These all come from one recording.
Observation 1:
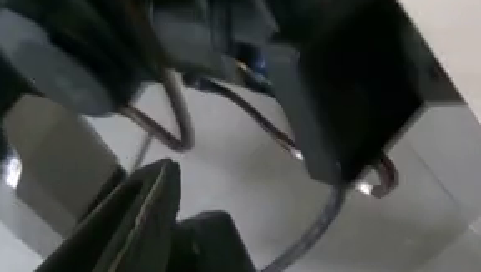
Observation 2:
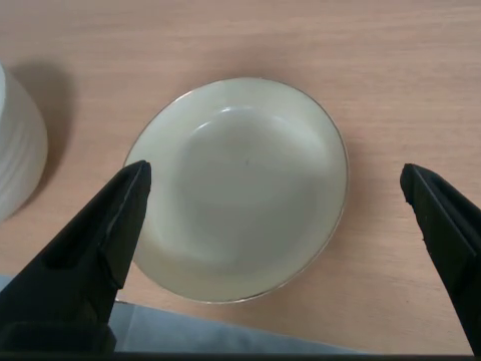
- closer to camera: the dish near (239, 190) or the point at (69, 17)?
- the dish near (239, 190)
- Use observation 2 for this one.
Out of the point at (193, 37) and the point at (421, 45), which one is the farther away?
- the point at (193, 37)
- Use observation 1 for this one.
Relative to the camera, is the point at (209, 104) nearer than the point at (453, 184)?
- yes
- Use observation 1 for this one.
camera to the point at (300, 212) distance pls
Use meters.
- 0.78 m
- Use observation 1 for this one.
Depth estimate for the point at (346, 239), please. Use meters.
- 0.82 m
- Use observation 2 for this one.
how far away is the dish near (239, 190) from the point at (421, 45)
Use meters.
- 0.15 m
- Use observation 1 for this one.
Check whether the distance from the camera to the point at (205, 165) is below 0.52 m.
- no
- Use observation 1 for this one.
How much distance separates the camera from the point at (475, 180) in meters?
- 0.79 m
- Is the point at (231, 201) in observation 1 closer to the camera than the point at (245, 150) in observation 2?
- no
